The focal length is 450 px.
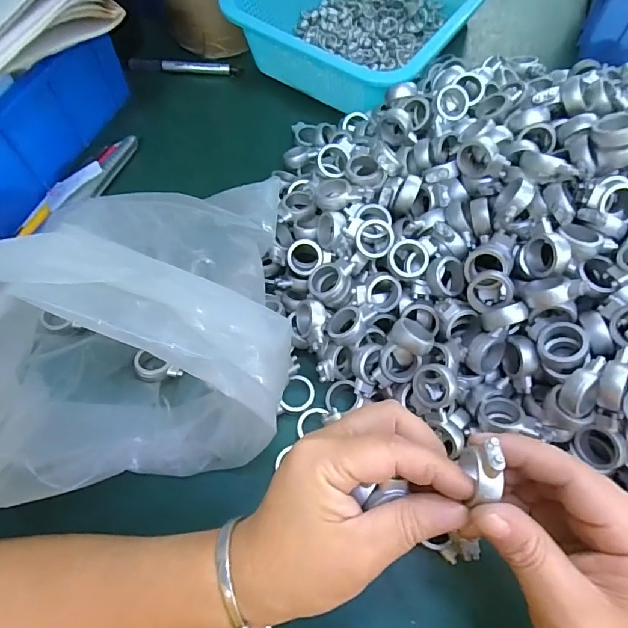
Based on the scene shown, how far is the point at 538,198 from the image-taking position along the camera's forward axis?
27.8 cm

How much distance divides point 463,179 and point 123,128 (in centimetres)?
30.4

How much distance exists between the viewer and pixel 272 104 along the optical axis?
437 mm

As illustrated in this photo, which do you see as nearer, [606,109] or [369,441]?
[369,441]

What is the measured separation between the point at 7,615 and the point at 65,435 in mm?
83

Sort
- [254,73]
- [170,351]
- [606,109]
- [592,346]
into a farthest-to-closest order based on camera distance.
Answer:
[254,73]
[606,109]
[592,346]
[170,351]

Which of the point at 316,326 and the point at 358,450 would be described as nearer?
the point at 358,450

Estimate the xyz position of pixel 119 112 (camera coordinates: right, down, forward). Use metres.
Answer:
(-0.181, -0.187, 0.417)

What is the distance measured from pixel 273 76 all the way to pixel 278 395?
0.33 metres

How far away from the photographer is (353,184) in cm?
31.2

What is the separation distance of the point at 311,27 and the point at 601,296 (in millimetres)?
382

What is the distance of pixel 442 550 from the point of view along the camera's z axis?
0.26 metres

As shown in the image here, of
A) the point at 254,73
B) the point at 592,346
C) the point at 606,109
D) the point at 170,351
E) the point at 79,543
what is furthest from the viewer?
the point at 254,73

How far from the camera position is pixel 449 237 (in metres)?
0.28

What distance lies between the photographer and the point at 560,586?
0.18 metres

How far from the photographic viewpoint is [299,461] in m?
0.20

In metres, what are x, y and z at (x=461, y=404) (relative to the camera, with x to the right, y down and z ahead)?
(0.095, 0.059, 0.290)

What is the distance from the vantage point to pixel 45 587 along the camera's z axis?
20.4 cm

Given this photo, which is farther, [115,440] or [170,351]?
[115,440]

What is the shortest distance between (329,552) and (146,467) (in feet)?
0.44

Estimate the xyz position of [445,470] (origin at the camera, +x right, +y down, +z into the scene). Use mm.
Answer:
(56, 67, 193)

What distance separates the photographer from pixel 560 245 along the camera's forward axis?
254 millimetres

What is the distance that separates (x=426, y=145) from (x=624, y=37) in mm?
273
